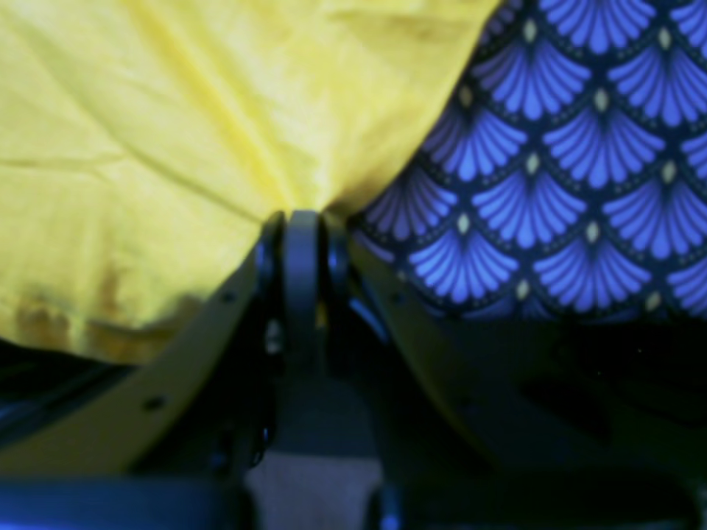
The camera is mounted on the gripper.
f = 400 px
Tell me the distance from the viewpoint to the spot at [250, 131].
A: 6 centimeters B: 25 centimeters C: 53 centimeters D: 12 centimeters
D
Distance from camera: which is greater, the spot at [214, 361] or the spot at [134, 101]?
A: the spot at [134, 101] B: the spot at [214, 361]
A
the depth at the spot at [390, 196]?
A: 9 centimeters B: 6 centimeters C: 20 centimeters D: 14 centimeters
D
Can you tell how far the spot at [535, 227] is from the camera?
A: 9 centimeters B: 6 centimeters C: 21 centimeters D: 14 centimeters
D
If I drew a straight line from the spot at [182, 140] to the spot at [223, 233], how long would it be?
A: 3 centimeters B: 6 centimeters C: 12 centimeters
A
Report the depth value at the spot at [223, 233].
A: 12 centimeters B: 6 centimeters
A
